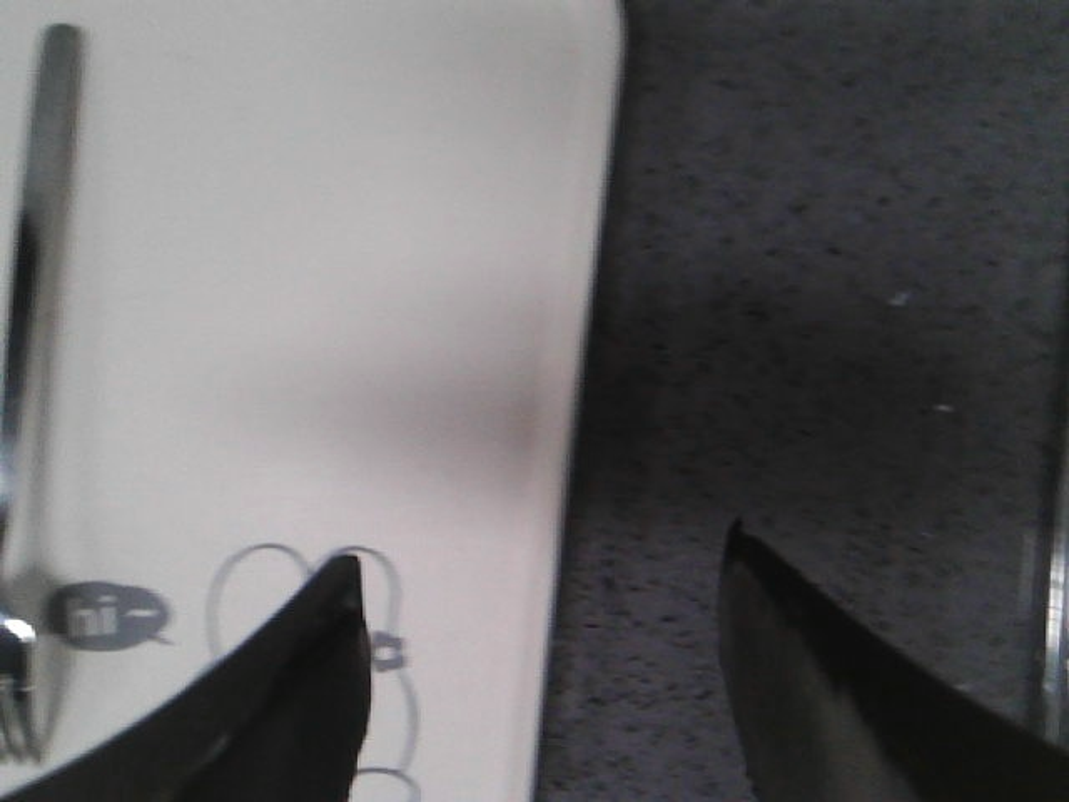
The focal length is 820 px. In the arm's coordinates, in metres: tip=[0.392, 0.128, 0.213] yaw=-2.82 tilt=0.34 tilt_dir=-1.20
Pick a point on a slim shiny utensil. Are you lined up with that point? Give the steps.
Slim shiny utensil: at (50, 146)
Where the gripper would land: (553, 501)
Offset right in the picture ≈ -0.120 m
Offset up in the picture ≈ 0.091 m
Picture right, in the arm's axes = (cos(yaw), sin(yaw)) = (cos(-2.82), sin(-2.82)) = (-0.949, -0.316)
Picture up, in the arm's axes = (-sin(yaw), cos(yaw)) = (0.316, -0.949)
Move = offset right · picture right + offset up · picture up = -0.120 · (-0.949, -0.316) + 0.091 · (0.316, -0.949) = (0.143, -0.048) m
New position = tip + move = (0.392, 0.128) + (0.143, -0.048) = (0.535, 0.080) m
Distance to move = √(0.143² + (-0.048)²) = 0.151 m
Lined up (within 0.02 m)? 0.151 ≥ 0.02, so no
